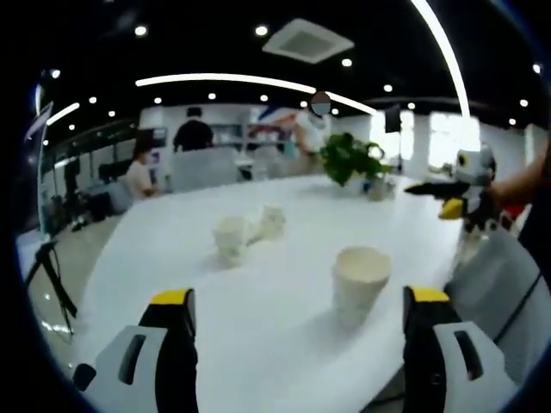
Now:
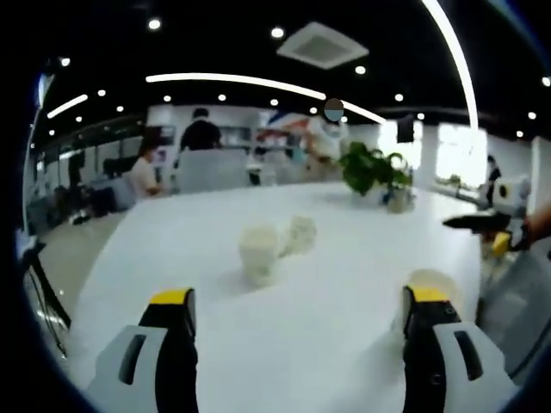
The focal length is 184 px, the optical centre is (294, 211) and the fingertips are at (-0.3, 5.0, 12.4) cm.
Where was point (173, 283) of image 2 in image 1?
[168, 278]
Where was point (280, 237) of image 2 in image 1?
[248, 225]
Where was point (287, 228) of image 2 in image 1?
[259, 217]
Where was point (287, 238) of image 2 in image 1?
[258, 227]
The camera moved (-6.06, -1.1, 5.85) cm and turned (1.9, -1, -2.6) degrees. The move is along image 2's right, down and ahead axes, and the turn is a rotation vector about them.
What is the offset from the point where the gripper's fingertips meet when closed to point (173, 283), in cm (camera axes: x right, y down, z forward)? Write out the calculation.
Match in image 1: (168, 278)
Lens distortion: too large to triangulate
Depth by eye: about 26.0 cm
Right of the camera: about -21.7 cm
Down from the camera: about 12.9 cm
Offset = (right, down, depth) - fingertips = (-21.7, 12.9, 26.0) - (-0.3, 5.0, 12.4) = (-21.4, 7.9, 13.6) cm
If I closed now, would that point be between the fingertips? no
